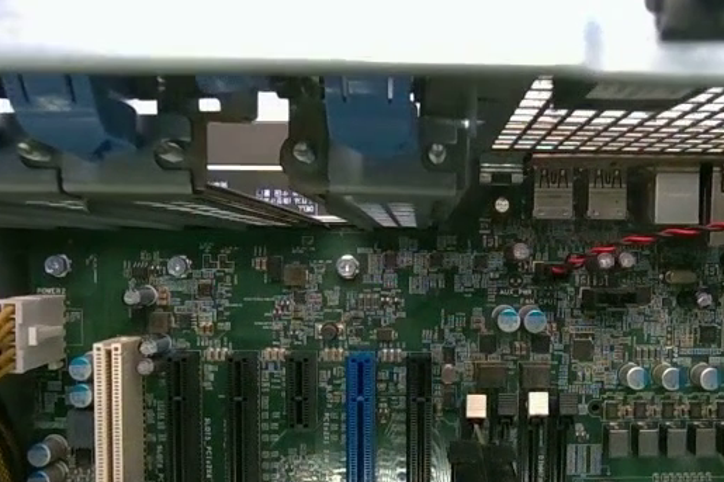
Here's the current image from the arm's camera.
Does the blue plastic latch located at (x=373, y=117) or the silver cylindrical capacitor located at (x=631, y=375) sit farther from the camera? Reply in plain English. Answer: Of the pair the blue plastic latch located at (x=373, y=117) and the silver cylindrical capacitor located at (x=631, y=375), the one farther out is the silver cylindrical capacitor.
